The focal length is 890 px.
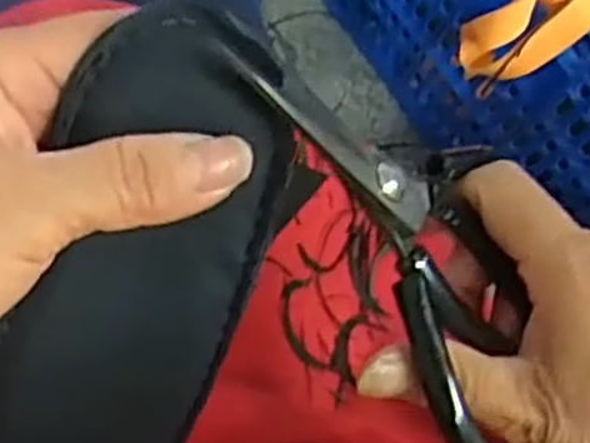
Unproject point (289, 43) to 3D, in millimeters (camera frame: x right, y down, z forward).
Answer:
(-8, -173, 895)

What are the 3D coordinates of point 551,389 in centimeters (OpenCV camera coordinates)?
(7.3, 4.9, 26.3)

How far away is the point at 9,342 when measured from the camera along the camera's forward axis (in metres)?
0.24

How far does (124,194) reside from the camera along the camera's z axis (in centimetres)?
21.4

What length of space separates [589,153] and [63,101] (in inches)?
22.16

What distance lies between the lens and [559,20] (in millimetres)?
609

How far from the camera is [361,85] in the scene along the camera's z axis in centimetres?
89.3

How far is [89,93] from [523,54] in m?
0.45

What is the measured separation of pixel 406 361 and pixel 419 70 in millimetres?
628

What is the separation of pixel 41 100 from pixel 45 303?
0.05 metres

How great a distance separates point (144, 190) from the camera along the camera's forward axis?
0.22m

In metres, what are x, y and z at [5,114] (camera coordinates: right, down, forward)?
(-0.072, -0.027, 0.219)

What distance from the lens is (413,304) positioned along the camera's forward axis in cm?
25.7

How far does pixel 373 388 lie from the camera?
0.25 meters

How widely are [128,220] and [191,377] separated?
63 mm

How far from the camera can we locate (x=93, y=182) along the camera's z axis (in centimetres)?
21.0

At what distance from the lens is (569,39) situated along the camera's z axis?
610 mm

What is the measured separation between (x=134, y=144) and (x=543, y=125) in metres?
0.58
